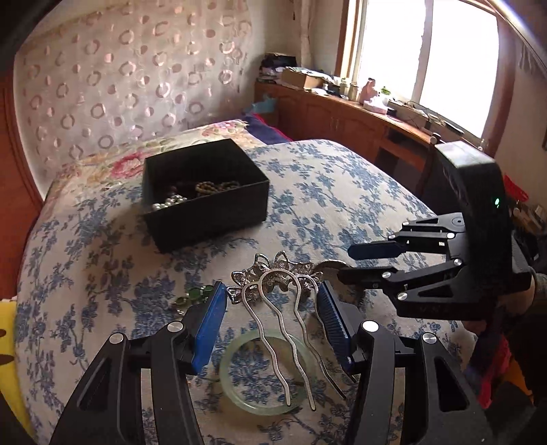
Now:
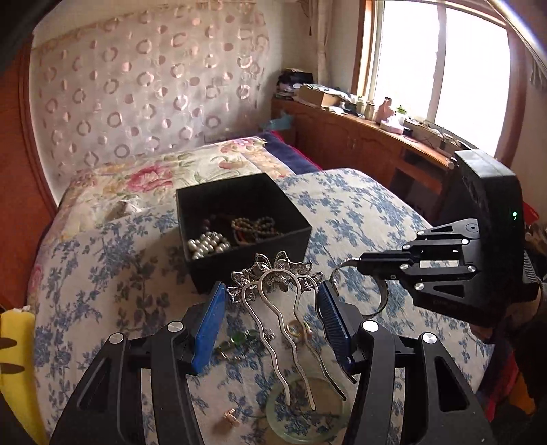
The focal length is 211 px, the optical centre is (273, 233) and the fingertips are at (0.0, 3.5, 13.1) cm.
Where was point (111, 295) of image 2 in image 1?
[83, 262]
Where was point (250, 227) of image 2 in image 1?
[214, 190]
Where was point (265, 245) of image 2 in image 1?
[219, 198]
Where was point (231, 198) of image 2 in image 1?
[197, 164]
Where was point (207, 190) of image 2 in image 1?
[174, 158]
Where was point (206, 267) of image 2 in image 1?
[160, 221]
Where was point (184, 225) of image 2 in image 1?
[151, 190]
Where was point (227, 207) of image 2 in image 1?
[195, 176]
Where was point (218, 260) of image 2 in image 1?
[172, 211]
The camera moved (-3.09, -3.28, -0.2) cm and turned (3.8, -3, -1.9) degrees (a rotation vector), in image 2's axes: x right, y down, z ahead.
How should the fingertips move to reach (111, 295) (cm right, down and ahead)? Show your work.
Match in image 1: (83, 262)
Lens distortion: too large to triangulate
Depth ≈ 18.7 cm
Right of the camera ≈ -19.1 cm
Down from the camera ≈ 7.3 cm
From the fingertips = (right, down, depth) − fingertips = (-19.1, 7.3, 18.7) − (0.0, 3.5, 13.1) = (-19.1, 3.8, 5.6) cm
Would the fingertips close on that exact spot? no
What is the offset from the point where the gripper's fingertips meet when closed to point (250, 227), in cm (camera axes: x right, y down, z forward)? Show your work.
Match in image 1: (214, 190)
Lens distortion: too large to triangulate
Depth ≈ 26.8 cm
Right of the camera = (x − centre x) × depth ÷ focal length = (250 − 273) × 26.8 ÷ 211 = -2.9 cm
Down from the camera = (y − centre y) × depth ÷ focal length = (227 − 233) × 26.8 ÷ 211 = -0.8 cm
From the fingertips = (right, down, depth) − fingertips = (-2.9, -0.8, 26.8) − (0.0, 3.5, 13.1) = (-2.9, -4.3, 13.7) cm
Would the fingertips close on that exact spot? no
